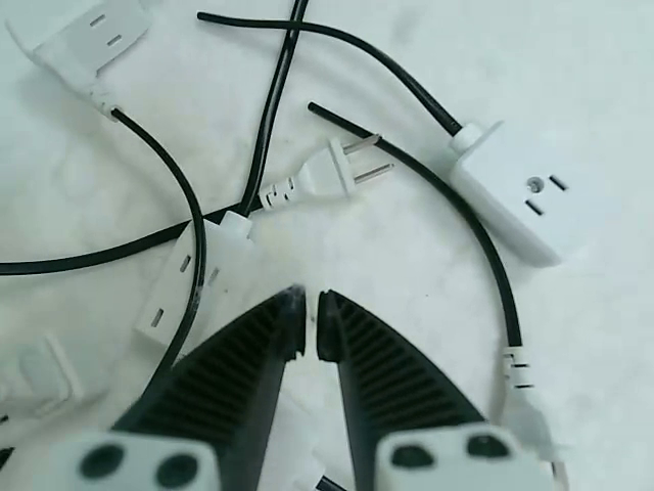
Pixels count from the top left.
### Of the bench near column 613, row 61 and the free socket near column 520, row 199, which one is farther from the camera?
the bench

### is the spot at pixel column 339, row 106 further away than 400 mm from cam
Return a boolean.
false

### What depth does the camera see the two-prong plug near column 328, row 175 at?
about 174 mm

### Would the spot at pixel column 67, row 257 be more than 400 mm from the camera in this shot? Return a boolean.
false

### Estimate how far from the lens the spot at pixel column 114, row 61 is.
about 206 mm

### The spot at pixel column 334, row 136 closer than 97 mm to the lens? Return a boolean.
false

